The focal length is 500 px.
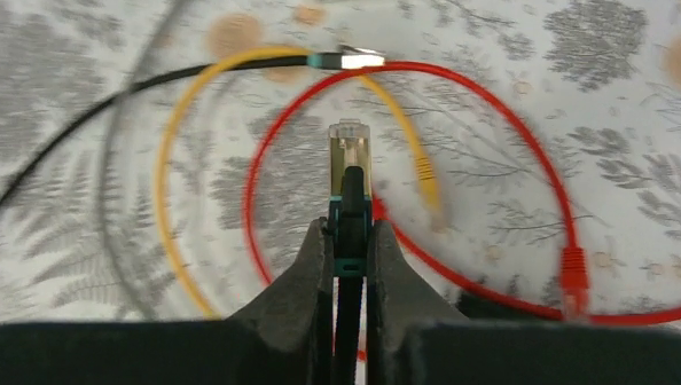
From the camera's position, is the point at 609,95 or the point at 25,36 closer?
the point at 609,95

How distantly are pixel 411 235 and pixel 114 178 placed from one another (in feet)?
0.65

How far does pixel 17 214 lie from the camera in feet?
1.12

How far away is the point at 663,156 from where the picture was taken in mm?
269

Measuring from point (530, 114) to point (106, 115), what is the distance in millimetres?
279

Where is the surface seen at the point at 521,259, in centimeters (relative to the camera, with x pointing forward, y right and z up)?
(27.4, 10.0, -3.7)

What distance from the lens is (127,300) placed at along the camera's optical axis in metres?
0.31

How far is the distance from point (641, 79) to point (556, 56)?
49 millimetres

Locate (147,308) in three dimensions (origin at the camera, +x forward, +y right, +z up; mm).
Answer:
(310, -118, -71)

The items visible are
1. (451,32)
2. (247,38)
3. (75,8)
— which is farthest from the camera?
(75,8)

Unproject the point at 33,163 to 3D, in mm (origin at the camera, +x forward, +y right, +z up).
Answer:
(346, -212, 20)

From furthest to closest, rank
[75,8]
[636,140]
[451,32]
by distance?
[75,8]
[451,32]
[636,140]

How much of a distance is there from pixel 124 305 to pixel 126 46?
178 mm

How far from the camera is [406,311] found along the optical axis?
82mm

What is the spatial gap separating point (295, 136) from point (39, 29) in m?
0.22

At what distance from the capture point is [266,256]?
0.30 metres

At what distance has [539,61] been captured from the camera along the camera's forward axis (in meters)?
0.29

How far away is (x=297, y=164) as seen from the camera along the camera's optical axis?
1.015ft

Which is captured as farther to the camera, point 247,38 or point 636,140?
point 247,38

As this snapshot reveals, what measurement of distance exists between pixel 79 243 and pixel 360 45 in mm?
223

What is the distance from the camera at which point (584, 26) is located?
0.955ft

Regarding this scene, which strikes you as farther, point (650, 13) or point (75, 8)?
point (75, 8)

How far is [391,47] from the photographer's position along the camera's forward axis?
312mm
